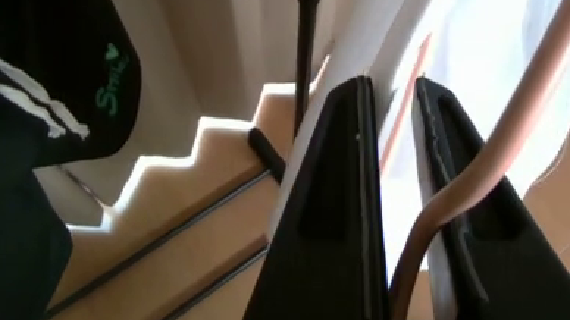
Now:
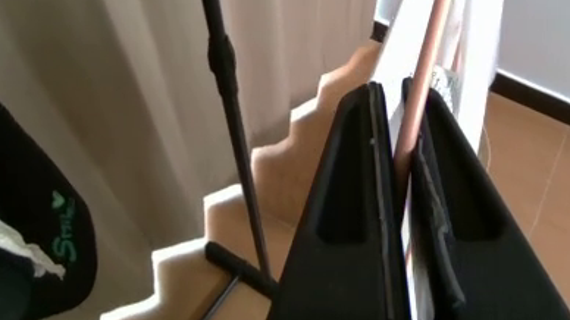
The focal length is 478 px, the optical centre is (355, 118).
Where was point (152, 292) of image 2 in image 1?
[189, 153]
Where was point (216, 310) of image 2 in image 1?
[241, 192]
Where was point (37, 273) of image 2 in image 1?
[52, 133]
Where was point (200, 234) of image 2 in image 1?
[248, 118]
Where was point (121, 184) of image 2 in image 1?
[187, 47]
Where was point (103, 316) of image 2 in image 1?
[142, 157]
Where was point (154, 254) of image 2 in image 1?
[202, 120]
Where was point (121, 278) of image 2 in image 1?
[164, 131]
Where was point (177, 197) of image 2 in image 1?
[237, 75]
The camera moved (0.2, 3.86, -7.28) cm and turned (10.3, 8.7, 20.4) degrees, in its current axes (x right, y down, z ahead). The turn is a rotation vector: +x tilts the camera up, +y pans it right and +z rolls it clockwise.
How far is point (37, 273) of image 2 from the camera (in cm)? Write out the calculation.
Same point in image 1: (52, 133)
Lens distortion: too large to triangulate
Estimated depth ~ 39.7 cm
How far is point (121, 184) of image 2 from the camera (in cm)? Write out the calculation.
Same point in image 1: (187, 47)
Lens distortion: small
Corrected for the turn = (187, 47) rotated by (-10.3, -8.7, -20.4) degrees = (101, 211)
Parallax in y = 211 - 184 = 27 px
Pixels from centre = 211 - 118 = 93 px
Depth = (focal length * move down - pixels from centre * move ahead) / parallax = (478 * 3.86 - 93 * (-7.28)) / 27 = (1845.08 - (-677.04)) / 27 = 2522.12 / 27 = 93.4 cm
